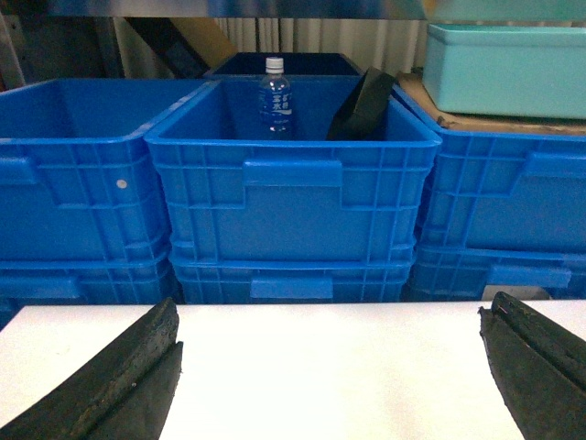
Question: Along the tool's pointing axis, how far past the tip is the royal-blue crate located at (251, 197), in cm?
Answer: 29.2 centimetres

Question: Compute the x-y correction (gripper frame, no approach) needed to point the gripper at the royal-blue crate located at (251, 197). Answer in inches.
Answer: left 2.4 inches, down 4.2 inches

